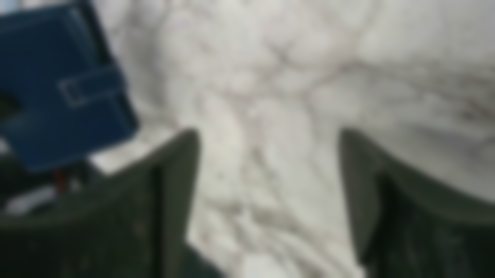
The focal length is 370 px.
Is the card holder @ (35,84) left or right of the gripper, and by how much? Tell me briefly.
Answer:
For the card holder @ (35,84): 0.139 metres to the left.
